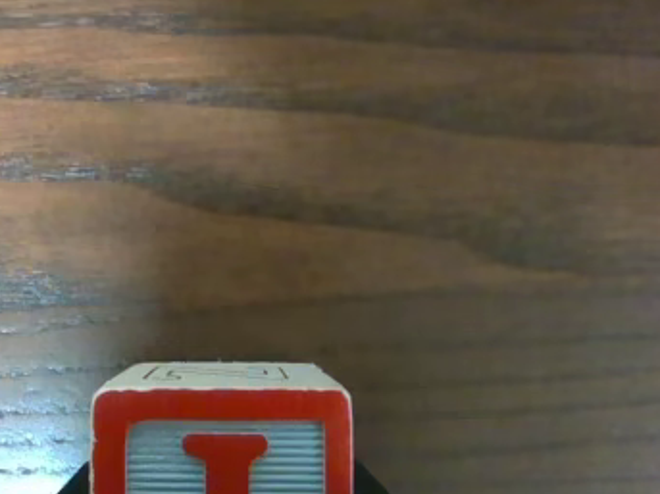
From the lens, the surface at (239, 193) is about one hundred millimetres away.
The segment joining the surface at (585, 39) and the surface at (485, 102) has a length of eighteen millimetres.
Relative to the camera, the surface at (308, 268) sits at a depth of one hundred one millimetres.
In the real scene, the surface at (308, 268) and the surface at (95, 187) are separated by thirty-seven millimetres, point to point.
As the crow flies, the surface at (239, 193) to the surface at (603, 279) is sixty millimetres.
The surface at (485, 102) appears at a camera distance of one hundred six millimetres.
